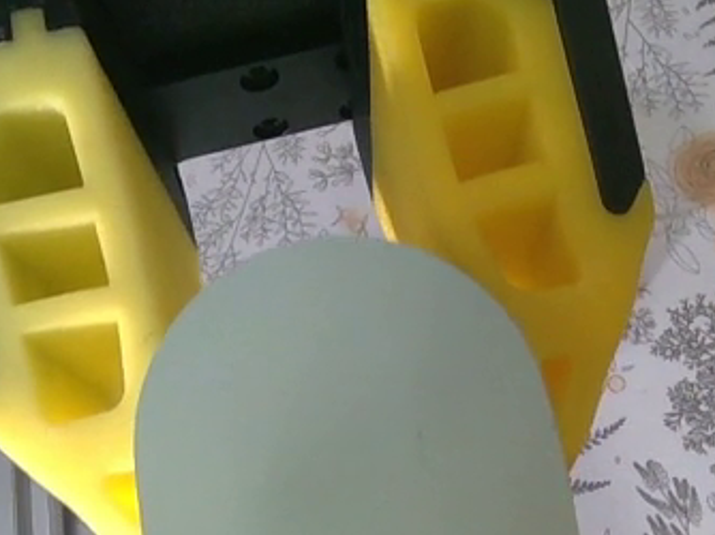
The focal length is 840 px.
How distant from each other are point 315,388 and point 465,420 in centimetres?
1.4

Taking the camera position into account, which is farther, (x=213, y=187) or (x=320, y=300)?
(x=213, y=187)

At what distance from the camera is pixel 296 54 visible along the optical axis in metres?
0.14

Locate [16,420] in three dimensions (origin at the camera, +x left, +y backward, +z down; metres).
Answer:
(0.037, -0.089, 0.016)

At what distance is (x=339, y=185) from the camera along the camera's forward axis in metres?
0.44

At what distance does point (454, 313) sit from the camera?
0.255 feet

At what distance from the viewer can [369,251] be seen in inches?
3.08

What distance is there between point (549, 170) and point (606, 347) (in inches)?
0.83

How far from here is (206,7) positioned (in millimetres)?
124

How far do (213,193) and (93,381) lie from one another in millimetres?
368

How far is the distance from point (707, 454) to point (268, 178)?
25.8 centimetres

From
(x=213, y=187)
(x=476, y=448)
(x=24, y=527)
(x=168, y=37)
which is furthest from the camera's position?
(x=213, y=187)

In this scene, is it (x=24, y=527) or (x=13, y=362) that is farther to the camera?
(x=24, y=527)

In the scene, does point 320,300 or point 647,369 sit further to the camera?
point 647,369

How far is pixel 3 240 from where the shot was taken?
3.56 inches

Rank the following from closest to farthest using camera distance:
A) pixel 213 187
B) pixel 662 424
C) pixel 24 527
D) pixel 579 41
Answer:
1. pixel 579 41
2. pixel 662 424
3. pixel 24 527
4. pixel 213 187

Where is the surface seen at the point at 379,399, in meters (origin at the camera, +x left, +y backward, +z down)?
(-0.002, -0.076, 0.012)

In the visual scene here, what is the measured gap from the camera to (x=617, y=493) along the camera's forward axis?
33.0 cm

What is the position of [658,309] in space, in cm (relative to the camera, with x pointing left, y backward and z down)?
(-13.2, -36.4, 1.8)

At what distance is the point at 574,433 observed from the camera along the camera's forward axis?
0.308 ft

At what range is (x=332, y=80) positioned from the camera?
0.470 feet

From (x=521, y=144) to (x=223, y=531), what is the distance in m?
0.06
